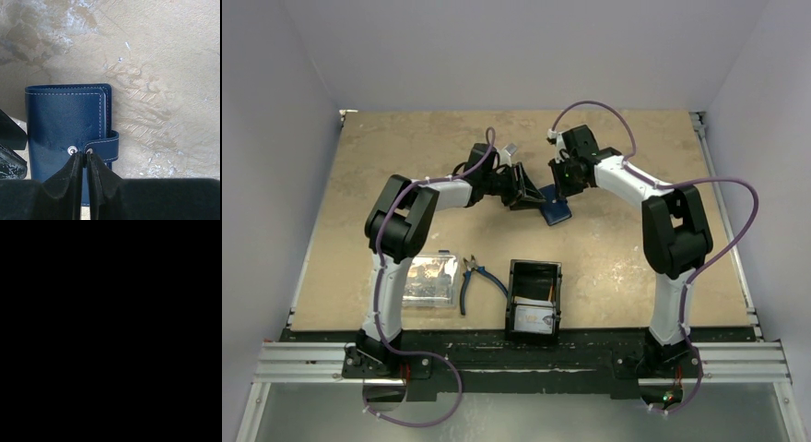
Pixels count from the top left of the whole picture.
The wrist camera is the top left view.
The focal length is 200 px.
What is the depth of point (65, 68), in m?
0.181
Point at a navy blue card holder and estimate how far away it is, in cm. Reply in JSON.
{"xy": [66, 115], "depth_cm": 15.7}
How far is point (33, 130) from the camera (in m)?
0.169
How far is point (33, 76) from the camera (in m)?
0.186
